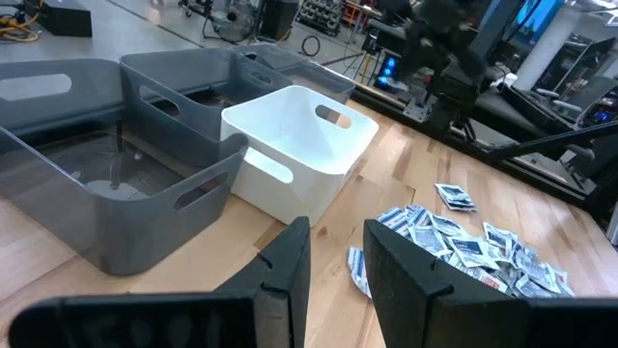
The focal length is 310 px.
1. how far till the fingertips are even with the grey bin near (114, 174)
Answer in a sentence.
The along-axis distance from the fingertips to the grey bin near (114, 174) works out to 219 mm.
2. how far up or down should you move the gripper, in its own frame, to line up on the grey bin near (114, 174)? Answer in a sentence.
The TCP, moving up or down in the gripper's frame to center on the grey bin near (114, 174), needs to go 60 mm down.
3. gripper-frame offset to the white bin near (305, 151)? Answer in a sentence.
The TCP reaches the white bin near (305, 151) after a tool-frame translation of 21 mm left, 75 mm down and 365 mm forward.
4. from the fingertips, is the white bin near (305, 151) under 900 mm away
Yep
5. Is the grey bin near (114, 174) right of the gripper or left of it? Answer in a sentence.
To line up with the grey bin near (114, 174), the gripper must shift left.
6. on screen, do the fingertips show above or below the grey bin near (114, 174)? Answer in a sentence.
The fingertips appear below the grey bin near (114, 174) in the picture.
